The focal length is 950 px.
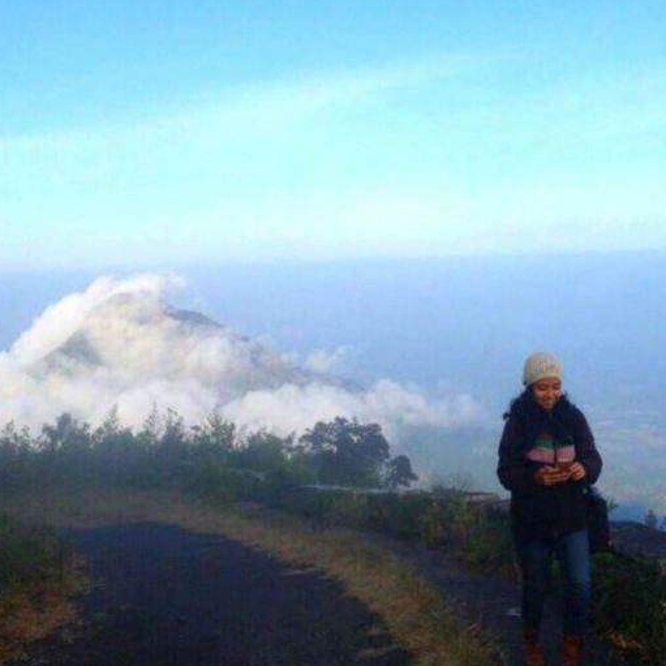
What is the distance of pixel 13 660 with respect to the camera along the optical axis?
256 inches

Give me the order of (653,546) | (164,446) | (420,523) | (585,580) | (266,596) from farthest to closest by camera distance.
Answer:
(164,446)
(420,523)
(266,596)
(653,546)
(585,580)

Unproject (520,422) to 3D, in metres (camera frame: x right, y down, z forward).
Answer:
(1.12, 0.54, 5.61)

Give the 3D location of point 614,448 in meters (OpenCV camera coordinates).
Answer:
(22.55, 9.32, 74.62)

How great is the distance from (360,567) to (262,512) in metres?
5.14

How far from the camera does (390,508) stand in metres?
11.9

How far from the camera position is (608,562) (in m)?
6.88

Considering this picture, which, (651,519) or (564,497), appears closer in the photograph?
(564,497)

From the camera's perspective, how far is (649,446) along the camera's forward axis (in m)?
76.3

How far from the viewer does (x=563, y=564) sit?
5.54 metres

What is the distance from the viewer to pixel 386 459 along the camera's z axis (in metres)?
20.6

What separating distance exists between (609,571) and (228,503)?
936 cm

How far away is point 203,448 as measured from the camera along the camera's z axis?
19.1m

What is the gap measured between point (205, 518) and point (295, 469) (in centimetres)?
264

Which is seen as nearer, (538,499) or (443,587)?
(538,499)

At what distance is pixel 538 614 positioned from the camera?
568 cm

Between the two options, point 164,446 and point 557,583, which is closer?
point 557,583

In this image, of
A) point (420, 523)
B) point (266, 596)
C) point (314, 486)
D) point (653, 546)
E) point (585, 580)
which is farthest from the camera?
point (314, 486)

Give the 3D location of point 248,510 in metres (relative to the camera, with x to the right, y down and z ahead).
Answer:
(-1.29, 2.72, 14.49)

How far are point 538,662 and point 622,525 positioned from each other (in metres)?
2.90

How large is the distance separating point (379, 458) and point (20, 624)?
44.2 ft

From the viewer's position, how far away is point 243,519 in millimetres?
13905

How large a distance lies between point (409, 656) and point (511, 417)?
1.75 meters
